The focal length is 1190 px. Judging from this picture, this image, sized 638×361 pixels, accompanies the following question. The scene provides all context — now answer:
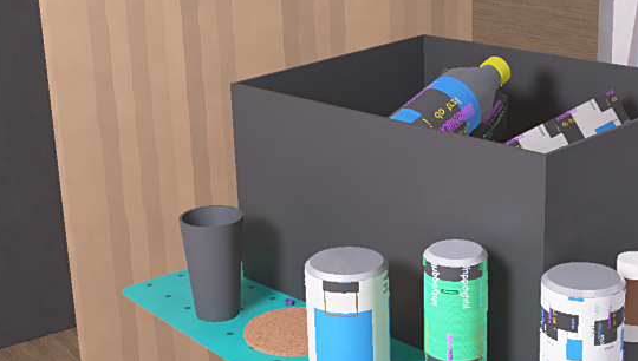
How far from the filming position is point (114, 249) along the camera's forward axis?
1576mm

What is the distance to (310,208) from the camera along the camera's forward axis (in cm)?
120.2

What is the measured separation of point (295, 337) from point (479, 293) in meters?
0.23

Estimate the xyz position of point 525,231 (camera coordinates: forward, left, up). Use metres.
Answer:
(1.004, -0.171, -0.043)

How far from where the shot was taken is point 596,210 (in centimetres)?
103.6

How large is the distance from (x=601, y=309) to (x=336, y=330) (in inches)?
9.02

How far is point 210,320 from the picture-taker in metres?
1.21

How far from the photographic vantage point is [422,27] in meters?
1.78

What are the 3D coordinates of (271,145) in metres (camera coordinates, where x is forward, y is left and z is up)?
(1.222, 0.049, 0.036)

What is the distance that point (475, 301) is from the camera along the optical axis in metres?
1.00

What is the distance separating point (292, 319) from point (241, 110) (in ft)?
0.73

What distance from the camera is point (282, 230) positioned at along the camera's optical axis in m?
1.24

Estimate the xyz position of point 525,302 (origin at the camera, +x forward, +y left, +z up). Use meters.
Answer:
(1.023, -0.175, -0.104)

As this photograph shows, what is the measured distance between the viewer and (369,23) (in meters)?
1.72

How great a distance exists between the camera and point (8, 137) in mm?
2566
